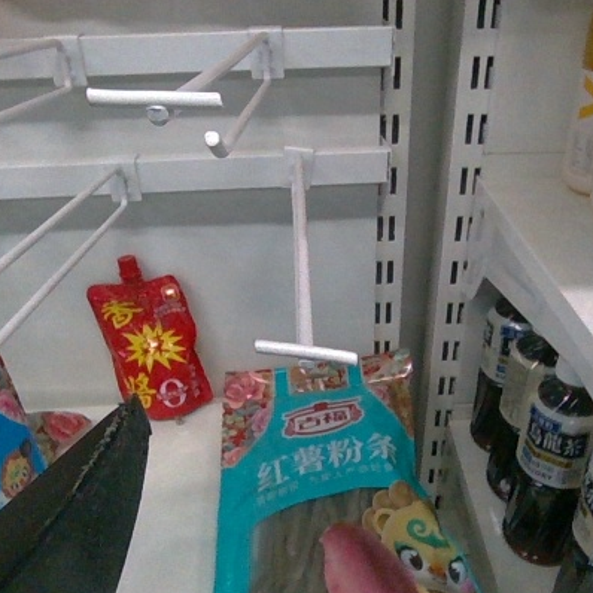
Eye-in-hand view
What is the 3D position of the teal snack packet relative to the camera, given as x, y, z in inches with axes x right, y down, z forward?
(-0.1, 6.8, 18.1)
how far is the red pouch from the camera along each axis (x right, y down, z forward)? give three numbers in inches.
(-7.4, 2.4, 23.6)
